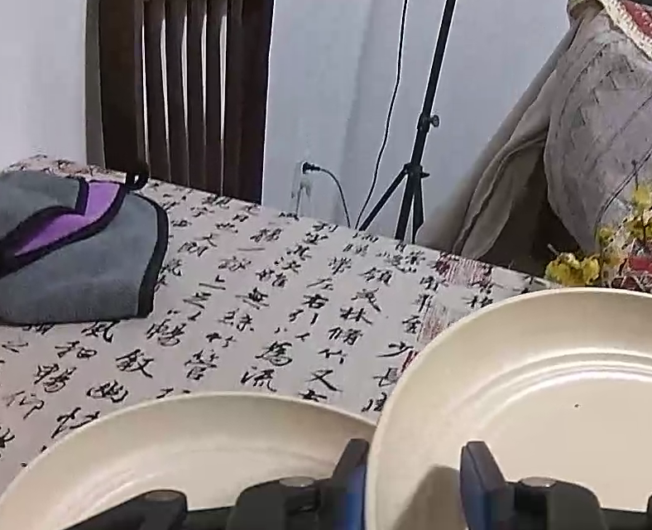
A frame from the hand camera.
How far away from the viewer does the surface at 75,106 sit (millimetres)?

650 millimetres or so.

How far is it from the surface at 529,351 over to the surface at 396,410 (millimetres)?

The distance is about 71 millimetres.

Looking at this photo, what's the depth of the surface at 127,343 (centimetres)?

The surface at 127,343 sits about 34.3 centimetres away.

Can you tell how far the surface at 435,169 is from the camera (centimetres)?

It's roughly 166.6 centimetres from the lens.

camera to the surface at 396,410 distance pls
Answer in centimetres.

Maybe 15.6 centimetres.

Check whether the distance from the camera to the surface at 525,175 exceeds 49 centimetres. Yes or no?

Yes.

